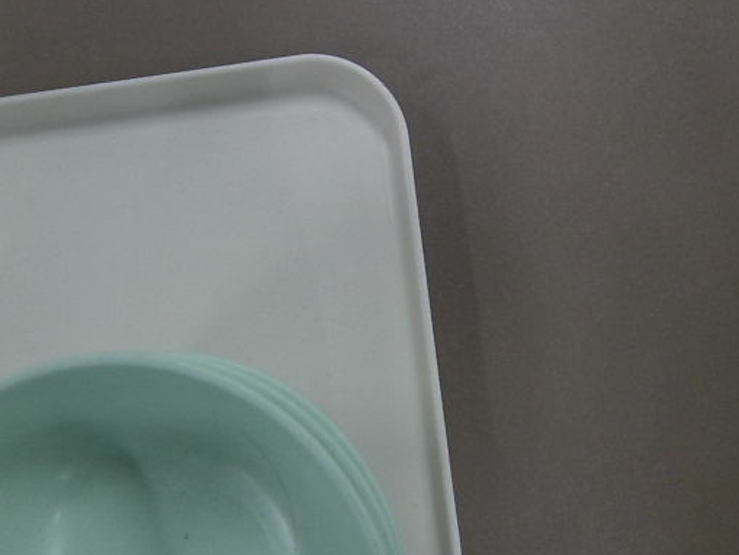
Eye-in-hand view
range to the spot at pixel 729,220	24.0 cm
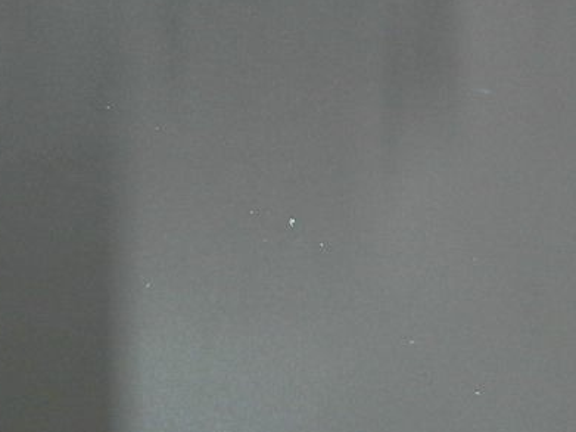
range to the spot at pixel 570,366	34.2 cm
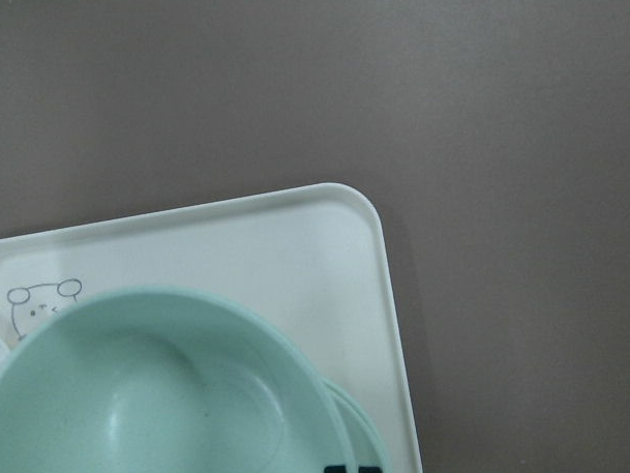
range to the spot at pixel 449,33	31.9 cm
